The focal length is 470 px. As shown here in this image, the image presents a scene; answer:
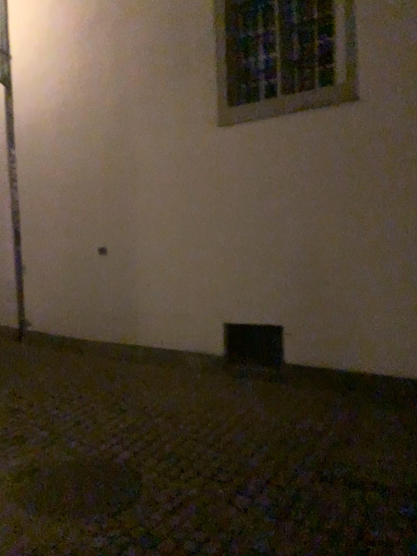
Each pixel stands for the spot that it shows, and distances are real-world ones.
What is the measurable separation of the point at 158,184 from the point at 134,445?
103 inches

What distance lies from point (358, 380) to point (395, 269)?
0.98m

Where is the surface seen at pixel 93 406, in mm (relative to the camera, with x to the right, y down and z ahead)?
(-984, 1157, 4039)

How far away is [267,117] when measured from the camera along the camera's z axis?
420 cm

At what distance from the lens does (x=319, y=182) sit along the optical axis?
3928 millimetres

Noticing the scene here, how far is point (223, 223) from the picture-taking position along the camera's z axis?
444 centimetres

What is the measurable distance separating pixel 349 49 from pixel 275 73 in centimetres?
74

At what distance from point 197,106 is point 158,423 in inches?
116

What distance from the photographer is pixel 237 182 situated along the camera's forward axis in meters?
4.35

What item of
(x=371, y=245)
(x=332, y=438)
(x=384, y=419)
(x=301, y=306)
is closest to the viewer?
(x=332, y=438)

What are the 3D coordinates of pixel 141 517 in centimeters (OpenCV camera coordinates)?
(-35, 130, 249)

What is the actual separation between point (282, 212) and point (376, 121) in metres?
1.04

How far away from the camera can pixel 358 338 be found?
3.82m

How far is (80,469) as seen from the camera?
3.02 m

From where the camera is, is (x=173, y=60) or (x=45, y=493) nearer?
(x=45, y=493)

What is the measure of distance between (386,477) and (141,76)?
4212 millimetres

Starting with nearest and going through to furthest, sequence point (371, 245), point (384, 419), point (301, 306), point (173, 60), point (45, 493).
point (45, 493), point (384, 419), point (371, 245), point (301, 306), point (173, 60)

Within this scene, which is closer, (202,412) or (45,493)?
(45,493)

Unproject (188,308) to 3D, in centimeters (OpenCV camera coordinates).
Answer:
(-19, 37, 469)

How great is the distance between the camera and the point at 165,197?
4.80 m

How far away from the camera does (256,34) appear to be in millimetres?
4324

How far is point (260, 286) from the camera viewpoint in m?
4.26

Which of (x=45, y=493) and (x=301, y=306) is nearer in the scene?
(x=45, y=493)
